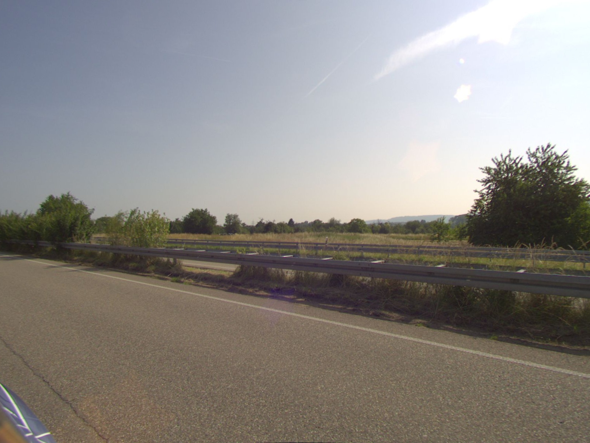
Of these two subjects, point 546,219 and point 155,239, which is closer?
point 155,239

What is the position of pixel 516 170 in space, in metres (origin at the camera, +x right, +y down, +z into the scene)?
(22.69, -5.05, 37.05)

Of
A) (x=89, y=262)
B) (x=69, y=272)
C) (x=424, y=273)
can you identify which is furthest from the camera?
(x=89, y=262)

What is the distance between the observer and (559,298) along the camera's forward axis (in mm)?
5411

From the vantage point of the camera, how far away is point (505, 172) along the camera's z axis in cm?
3758

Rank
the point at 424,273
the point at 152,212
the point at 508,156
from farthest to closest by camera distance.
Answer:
the point at 508,156
the point at 152,212
the point at 424,273

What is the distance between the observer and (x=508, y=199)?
3459 cm

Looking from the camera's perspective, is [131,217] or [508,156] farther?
[508,156]

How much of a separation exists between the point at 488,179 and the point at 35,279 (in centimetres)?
3945

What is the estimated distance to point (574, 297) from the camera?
527cm

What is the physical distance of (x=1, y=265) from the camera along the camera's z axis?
639 inches

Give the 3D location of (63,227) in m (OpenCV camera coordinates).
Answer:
(-12.31, 0.33, 19.88)

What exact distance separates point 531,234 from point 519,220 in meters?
1.64

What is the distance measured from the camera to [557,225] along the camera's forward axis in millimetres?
33848

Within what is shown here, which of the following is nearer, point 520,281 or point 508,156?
point 520,281

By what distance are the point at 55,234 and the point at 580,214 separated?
39.5 metres

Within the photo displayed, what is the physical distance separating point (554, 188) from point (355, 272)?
3531cm

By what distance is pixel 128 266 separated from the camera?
1403 cm

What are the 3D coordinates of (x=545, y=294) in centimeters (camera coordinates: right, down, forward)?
(384, 109, 556)

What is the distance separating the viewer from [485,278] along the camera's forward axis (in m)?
5.79

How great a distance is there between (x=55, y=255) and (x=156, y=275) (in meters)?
12.6

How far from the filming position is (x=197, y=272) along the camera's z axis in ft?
39.7

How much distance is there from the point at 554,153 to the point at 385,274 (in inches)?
1463
